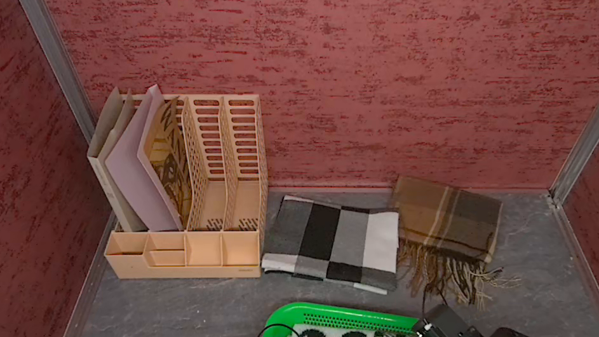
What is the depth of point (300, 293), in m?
1.032
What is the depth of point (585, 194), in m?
1.163
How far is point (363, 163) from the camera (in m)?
1.206
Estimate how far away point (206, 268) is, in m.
1.029
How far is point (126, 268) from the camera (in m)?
1.020
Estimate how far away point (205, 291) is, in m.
1.033
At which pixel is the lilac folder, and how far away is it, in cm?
(144, 197), 100.4 cm
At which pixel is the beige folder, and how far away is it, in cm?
(126, 220), 99.3 cm
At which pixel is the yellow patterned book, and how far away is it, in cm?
(166, 155), 101.1 cm
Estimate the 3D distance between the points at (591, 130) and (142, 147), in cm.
100.9
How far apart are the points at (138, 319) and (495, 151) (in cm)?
94.6
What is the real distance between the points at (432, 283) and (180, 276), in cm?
57.8
